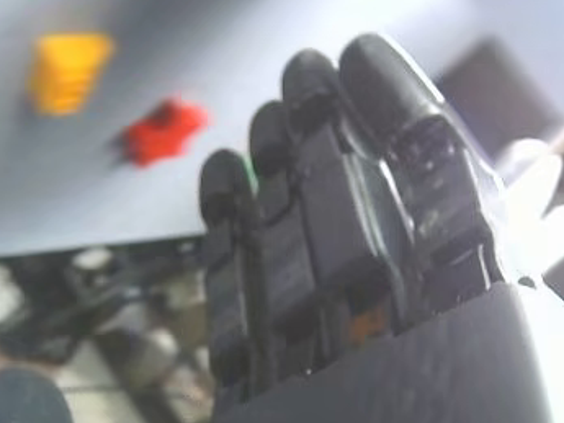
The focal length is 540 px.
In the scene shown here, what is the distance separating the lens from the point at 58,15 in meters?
0.251

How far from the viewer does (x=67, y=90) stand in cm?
26.4

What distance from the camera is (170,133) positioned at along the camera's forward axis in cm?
38.6

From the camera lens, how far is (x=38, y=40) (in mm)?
255

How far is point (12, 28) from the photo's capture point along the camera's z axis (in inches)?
9.51
